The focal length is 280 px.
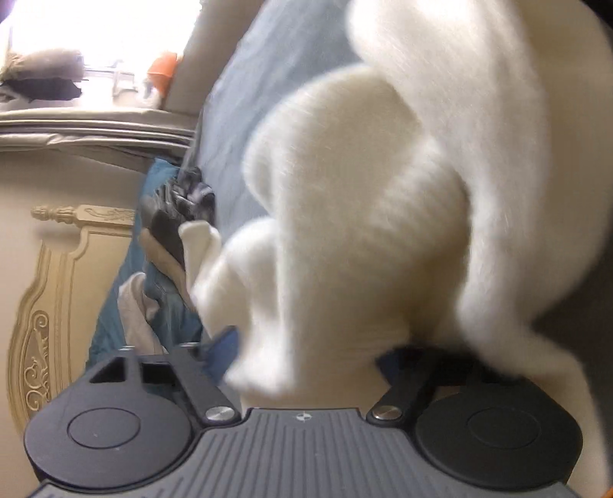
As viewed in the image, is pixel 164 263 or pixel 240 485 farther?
pixel 164 263

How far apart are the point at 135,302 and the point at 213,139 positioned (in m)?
0.447

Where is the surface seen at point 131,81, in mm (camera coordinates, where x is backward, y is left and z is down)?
(-1579, 1336, -1413)

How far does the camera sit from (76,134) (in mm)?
1081

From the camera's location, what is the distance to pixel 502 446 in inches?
1.58

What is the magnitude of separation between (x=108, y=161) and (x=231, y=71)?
3.903ft

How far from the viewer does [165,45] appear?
1161 mm

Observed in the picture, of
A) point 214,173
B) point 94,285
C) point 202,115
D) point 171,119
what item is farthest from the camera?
point 171,119

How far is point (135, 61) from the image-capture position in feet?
4.879

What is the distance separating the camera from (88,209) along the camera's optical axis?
1195 millimetres

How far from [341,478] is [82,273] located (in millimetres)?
1546

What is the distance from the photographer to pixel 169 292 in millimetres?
603

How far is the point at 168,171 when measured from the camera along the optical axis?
3.338 feet

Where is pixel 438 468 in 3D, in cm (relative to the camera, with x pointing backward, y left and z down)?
(-4.0, -2.6, 4.0)

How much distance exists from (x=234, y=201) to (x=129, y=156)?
1.363m

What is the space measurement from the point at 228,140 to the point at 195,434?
0.502 metres

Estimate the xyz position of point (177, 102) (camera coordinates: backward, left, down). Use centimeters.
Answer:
(-134.5, 72.8, -93.1)

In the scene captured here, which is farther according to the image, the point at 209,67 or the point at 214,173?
the point at 209,67

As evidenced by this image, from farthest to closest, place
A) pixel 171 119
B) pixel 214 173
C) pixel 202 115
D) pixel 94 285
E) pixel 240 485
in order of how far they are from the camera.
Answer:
1. pixel 171 119
2. pixel 94 285
3. pixel 202 115
4. pixel 214 173
5. pixel 240 485

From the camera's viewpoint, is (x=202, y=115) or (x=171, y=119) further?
(x=171, y=119)

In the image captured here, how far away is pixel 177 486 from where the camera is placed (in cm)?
3.5

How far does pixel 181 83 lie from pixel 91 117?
55.5cm

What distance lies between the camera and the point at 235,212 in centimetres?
39.4
